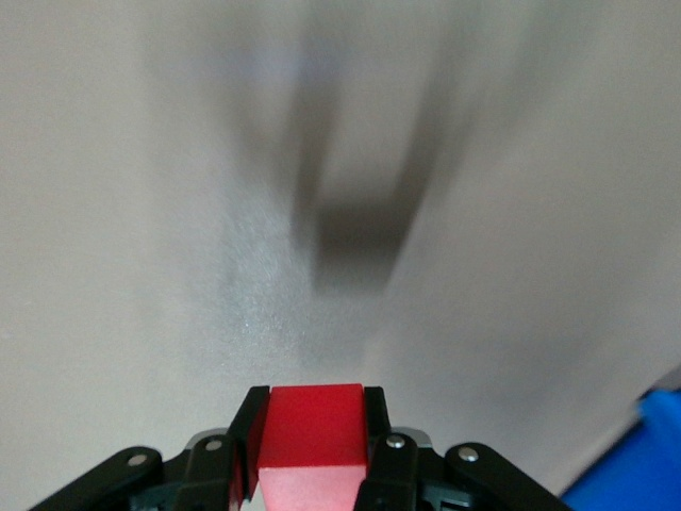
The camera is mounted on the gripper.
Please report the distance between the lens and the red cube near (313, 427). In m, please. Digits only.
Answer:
0.135
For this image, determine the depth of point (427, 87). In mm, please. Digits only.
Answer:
151
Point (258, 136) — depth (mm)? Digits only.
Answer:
159
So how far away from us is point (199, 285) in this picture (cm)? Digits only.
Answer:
19.8
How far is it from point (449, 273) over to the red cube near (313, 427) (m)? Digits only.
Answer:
0.101
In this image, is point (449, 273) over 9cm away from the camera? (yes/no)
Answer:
Yes.
